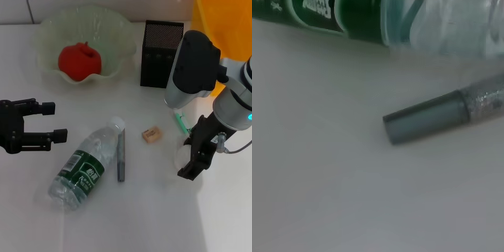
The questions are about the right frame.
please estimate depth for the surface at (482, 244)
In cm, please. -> 21.1 centimetres.
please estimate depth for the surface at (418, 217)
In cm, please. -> 21.7 centimetres.
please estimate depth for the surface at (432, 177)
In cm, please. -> 22.1 centimetres.
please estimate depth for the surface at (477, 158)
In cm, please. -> 22.0 centimetres.
